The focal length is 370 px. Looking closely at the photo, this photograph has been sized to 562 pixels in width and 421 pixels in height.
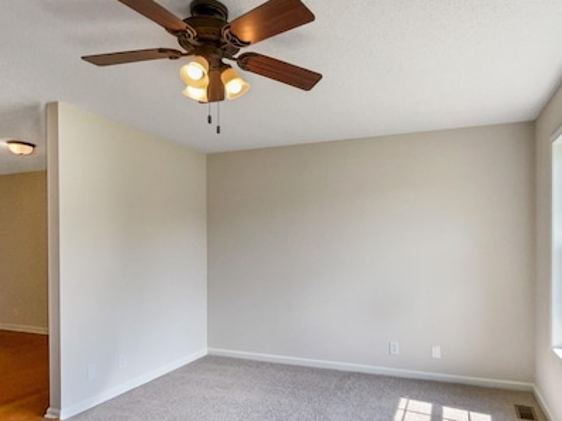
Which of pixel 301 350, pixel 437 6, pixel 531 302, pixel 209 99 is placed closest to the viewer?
pixel 437 6

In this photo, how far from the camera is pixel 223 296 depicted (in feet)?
14.5

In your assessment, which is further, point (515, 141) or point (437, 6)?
point (515, 141)

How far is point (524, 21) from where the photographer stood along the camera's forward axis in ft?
6.09

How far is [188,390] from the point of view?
3339 mm

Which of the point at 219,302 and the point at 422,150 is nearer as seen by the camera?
the point at 422,150

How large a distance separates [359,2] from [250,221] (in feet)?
9.52

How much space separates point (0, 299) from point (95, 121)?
15.1 feet

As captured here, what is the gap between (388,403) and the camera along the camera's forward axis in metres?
2.89

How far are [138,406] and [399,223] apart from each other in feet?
9.38

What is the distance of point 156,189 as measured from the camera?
3965 millimetres

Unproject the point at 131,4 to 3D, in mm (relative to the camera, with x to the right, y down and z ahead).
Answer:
(-524, -725, 1470)

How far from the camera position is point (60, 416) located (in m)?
2.85

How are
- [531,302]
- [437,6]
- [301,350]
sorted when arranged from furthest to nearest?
[301,350] > [531,302] > [437,6]

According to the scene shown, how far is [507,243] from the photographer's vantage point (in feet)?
10.5

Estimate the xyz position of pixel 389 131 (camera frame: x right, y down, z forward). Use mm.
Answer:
(1077, -755, 3632)

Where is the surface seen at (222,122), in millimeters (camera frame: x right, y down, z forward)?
(-506, -769, 3507)

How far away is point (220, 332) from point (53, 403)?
6.01 ft

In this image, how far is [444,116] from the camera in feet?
10.5

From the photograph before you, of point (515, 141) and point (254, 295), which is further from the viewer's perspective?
point (254, 295)

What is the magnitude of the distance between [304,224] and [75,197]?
212cm

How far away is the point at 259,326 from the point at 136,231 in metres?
1.67

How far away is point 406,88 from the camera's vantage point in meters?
2.67
